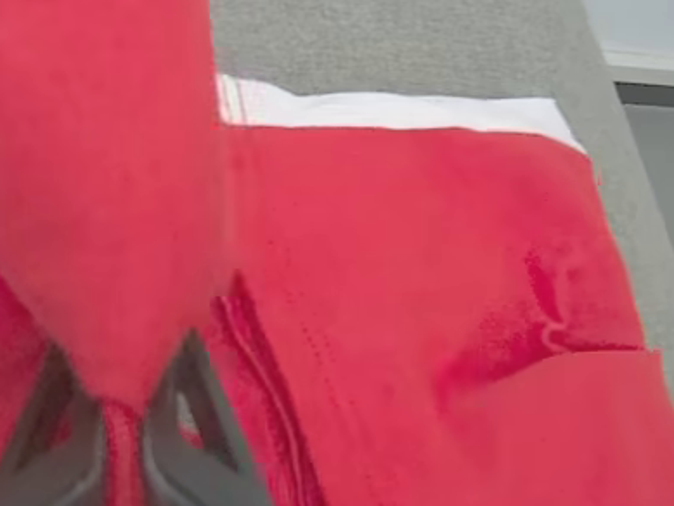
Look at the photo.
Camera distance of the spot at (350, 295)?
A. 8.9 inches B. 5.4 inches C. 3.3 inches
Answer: A
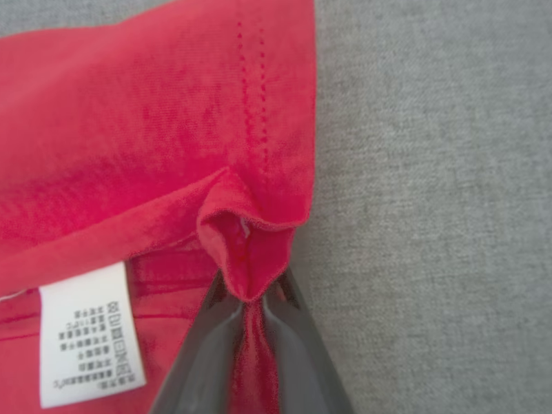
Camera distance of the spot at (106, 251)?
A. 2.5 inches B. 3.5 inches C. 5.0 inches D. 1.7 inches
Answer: B
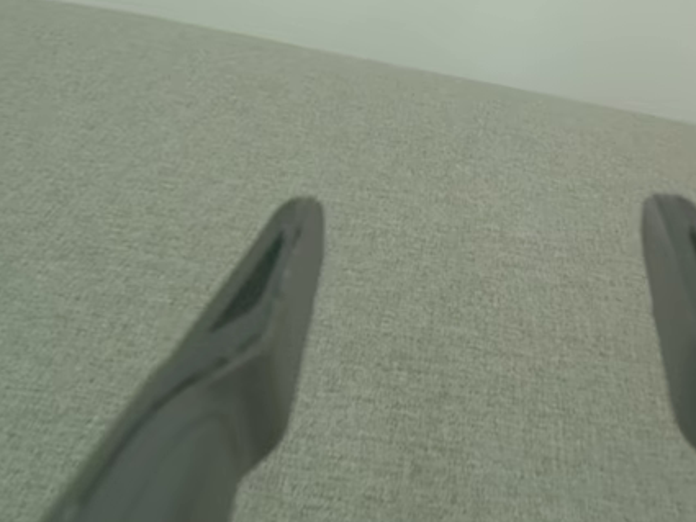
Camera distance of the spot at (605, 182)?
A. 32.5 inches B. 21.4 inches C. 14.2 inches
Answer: C
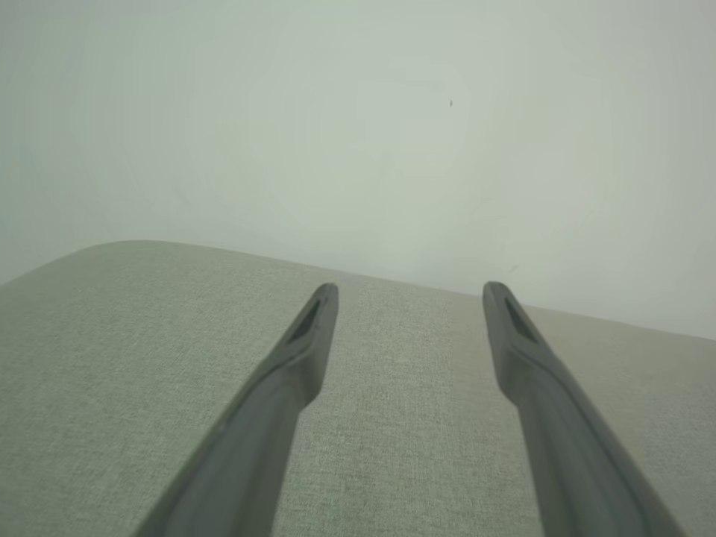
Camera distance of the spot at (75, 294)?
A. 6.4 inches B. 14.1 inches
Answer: B
